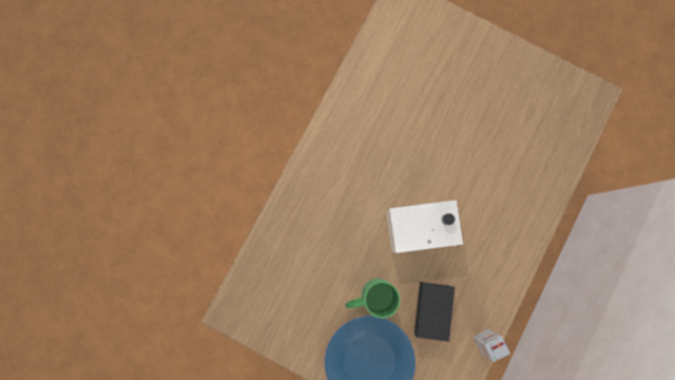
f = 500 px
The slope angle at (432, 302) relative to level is 0 degrees.
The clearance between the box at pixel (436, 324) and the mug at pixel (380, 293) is 4.8 centimetres.
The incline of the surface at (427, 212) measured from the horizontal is 0 degrees.
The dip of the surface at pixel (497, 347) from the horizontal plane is 0 degrees.
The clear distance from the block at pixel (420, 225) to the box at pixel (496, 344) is 18.5 centimetres.
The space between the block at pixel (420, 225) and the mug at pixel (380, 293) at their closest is 5.8 centimetres.
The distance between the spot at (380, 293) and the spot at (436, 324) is 12.5 centimetres.
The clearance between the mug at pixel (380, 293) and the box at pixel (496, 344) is 17.7 centimetres.
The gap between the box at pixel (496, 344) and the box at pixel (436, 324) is 5.6 centimetres.
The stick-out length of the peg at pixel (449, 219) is 1.9 centimetres.
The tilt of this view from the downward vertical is 6 degrees.
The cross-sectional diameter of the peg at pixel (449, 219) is 2.3 centimetres.
